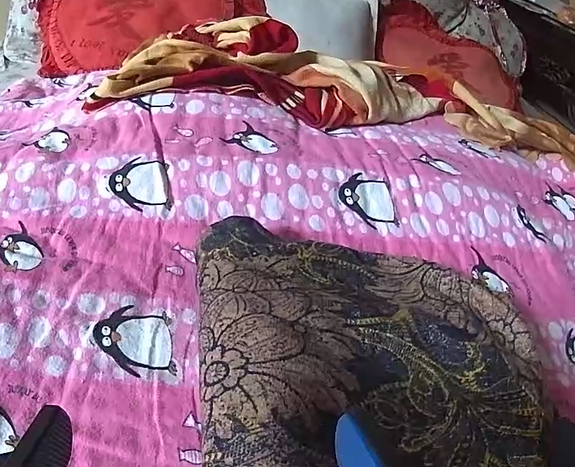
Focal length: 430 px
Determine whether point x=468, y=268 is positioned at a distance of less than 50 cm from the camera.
Yes.

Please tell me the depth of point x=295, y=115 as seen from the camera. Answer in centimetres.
Approx. 45.0 cm.

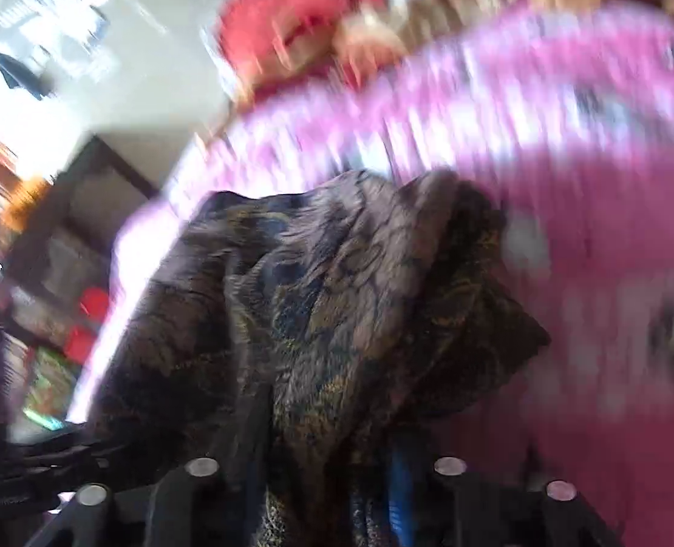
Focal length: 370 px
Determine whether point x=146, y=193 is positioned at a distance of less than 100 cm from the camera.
No.

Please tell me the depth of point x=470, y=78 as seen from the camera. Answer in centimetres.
Approx. 23.7 cm.

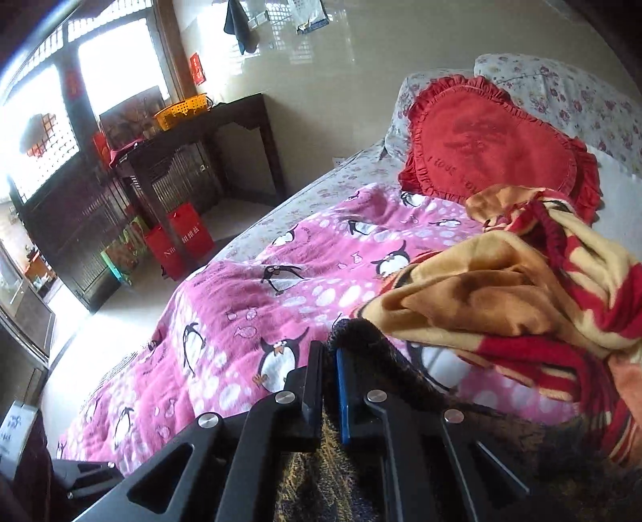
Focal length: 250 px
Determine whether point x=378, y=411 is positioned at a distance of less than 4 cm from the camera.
No.

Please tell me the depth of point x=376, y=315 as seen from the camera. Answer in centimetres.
Approx. 15.5 cm.

